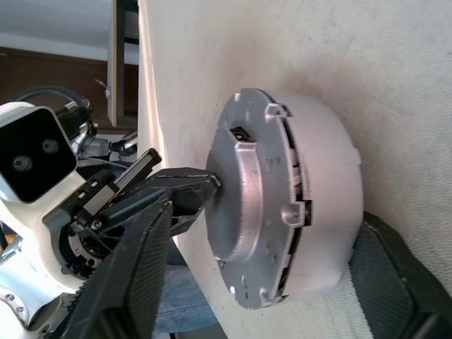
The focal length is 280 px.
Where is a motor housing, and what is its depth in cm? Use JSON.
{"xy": [325, 176], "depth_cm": 7.8}
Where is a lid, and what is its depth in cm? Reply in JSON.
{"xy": [258, 205], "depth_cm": 9.4}
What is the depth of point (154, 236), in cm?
8.0
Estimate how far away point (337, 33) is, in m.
0.106
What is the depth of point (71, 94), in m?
0.204
